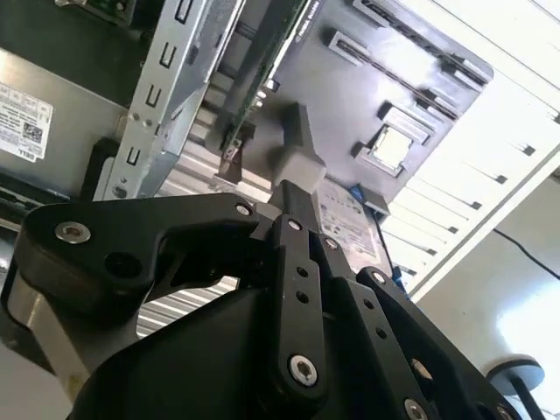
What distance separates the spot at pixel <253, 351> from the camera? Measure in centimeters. approx. 7.0 cm
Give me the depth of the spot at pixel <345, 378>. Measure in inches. approx. 2.9 in
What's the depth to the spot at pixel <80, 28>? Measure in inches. approx. 10.1 in
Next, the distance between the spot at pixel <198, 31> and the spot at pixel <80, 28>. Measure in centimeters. approx. 14.9 cm
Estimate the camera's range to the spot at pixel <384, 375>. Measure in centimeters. approx. 6.8 cm
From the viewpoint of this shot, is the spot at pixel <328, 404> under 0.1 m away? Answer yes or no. yes
